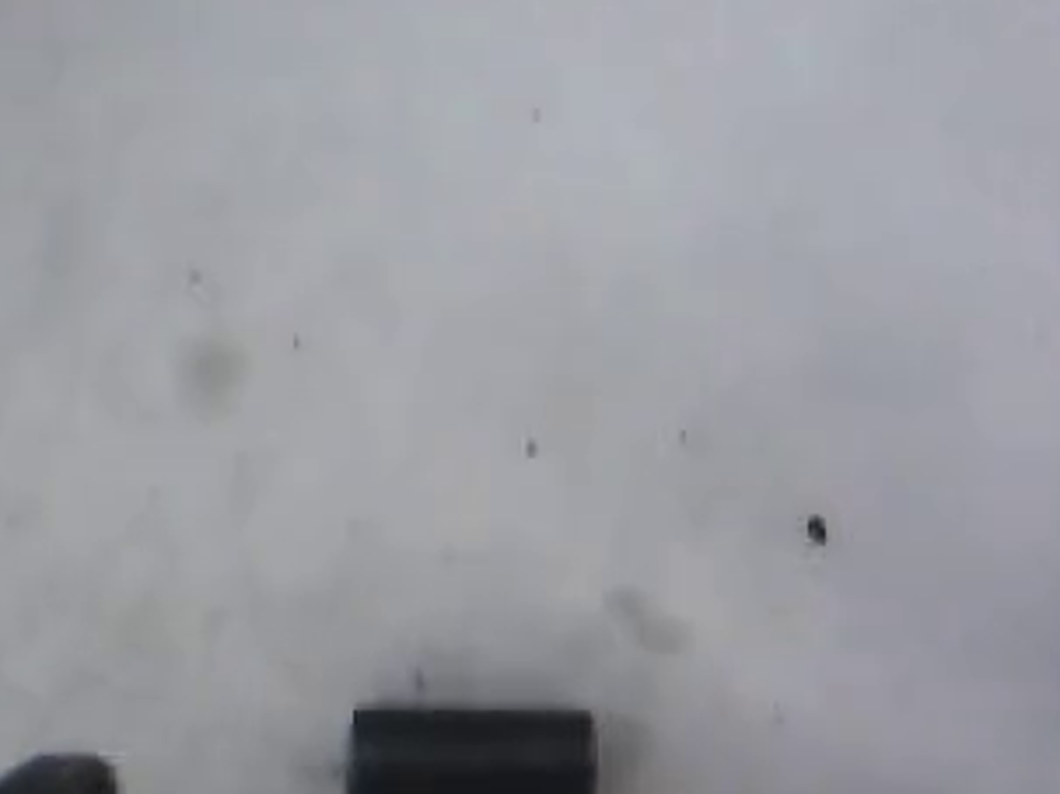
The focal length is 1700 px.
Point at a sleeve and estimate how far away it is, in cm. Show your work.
Pixel: (474, 767)
Opposite edges: (348, 769), (596, 769)
Apparent size = 596 - 348 = 248 px
Actual size ~ 3.3 cm
Depth = focal length * actual size / apparent size = 1700 * 3.3 / 248 = 22.6 cm
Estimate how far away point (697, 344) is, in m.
0.25
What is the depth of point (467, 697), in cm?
24.4
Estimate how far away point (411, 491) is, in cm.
24.4
